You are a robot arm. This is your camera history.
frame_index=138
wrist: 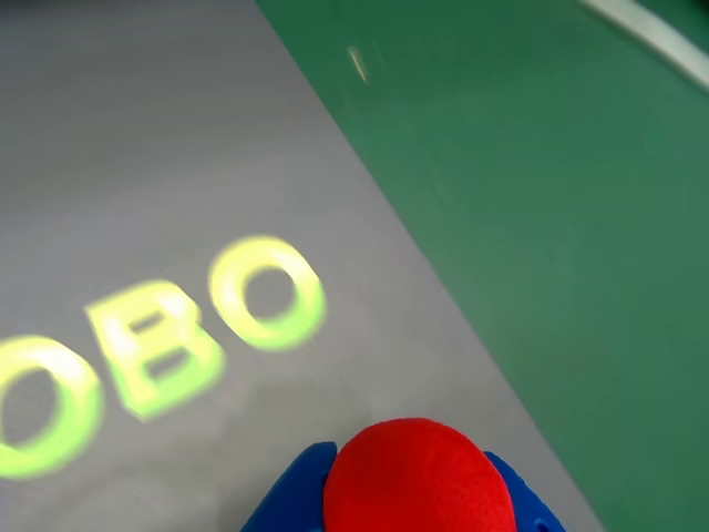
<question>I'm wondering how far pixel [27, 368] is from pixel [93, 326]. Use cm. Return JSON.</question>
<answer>{"estimate_cm": 2.2}</answer>
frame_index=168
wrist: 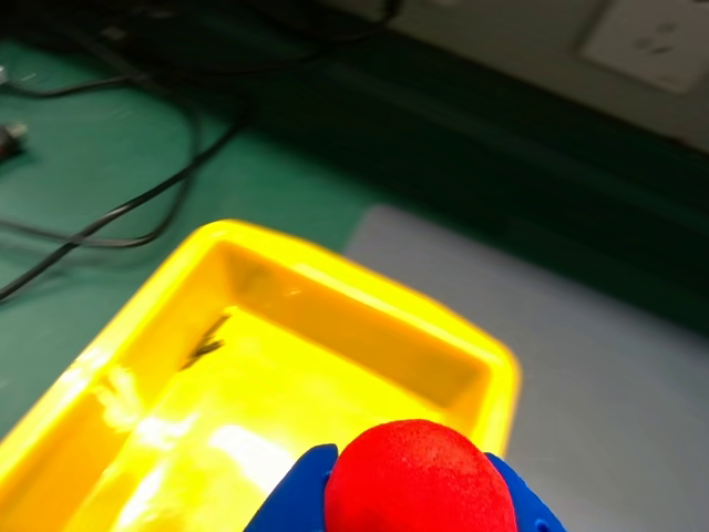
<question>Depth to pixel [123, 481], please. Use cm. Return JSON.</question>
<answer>{"estimate_cm": 14.4}</answer>
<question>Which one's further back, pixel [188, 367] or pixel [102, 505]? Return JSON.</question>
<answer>{"estimate": "pixel [188, 367]"}</answer>
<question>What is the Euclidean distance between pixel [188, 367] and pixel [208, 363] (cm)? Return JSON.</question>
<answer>{"estimate_cm": 0.8}</answer>
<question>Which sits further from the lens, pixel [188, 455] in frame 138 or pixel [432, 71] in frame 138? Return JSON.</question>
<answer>{"estimate": "pixel [432, 71] in frame 138"}</answer>
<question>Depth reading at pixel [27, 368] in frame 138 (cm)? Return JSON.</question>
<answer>{"estimate_cm": 11.8}</answer>
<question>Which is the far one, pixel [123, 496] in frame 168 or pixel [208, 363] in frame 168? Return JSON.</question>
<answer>{"estimate": "pixel [208, 363] in frame 168"}</answer>
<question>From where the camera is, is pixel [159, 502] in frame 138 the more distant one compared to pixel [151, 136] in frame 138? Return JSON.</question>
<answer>{"estimate": false}</answer>
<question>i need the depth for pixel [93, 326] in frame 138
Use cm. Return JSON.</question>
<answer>{"estimate_cm": 12.4}</answer>
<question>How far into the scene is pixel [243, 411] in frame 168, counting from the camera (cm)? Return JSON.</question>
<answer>{"estimate_cm": 16.3}</answer>
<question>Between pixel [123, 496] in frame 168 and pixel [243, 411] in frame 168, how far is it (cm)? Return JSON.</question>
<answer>{"estimate_cm": 5.0}</answer>
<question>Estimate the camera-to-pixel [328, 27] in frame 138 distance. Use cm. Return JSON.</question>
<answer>{"estimate_cm": 17.6}</answer>
